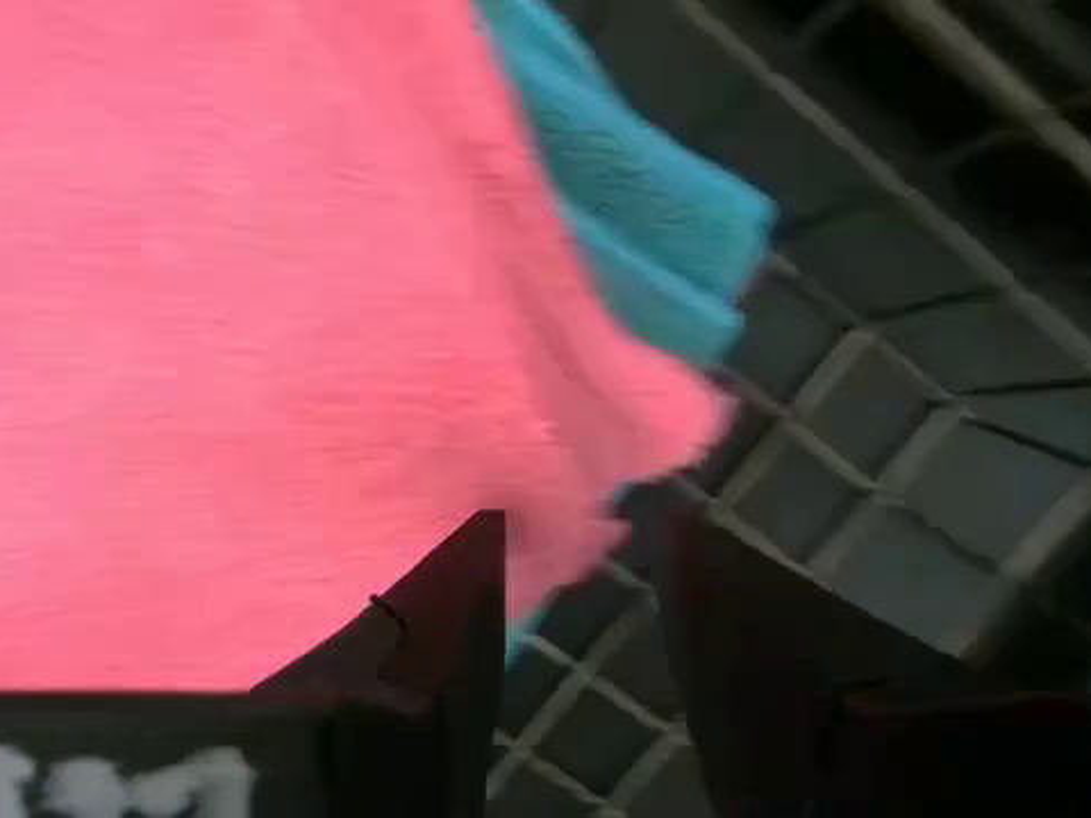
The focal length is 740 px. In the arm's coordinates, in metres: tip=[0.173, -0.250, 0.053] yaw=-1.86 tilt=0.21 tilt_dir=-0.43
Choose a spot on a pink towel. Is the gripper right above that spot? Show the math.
Pink towel: at (119, 296)
Spot straight below the gripper: (573, 522)
Offset right in the picture ~ -0.072 m
Offset up in the picture ~ 0.035 m
Picture right, in the arm's axes = (cos(yaw), sin(yaw)) = (cos(-1.86), sin(-1.86)) = (-0.285, -0.958)
Picture up, in the arm's axes = (-sin(yaw), cos(yaw)) = (0.958, -0.285)
Move = offset right * picture right + offset up * picture up = -0.072 * (-0.285, -0.958) + 0.035 * (0.958, -0.285) = (0.054, 0.059) m
Goal = tip + move = (0.173, -0.250) + (0.054, 0.059) = (0.227, -0.191) m
Length of the move = sqrt(0.054**2 + 0.059**2) = 0.080 m
Lined up (within 0.02 m)? 0.080 >= 0.02, so no
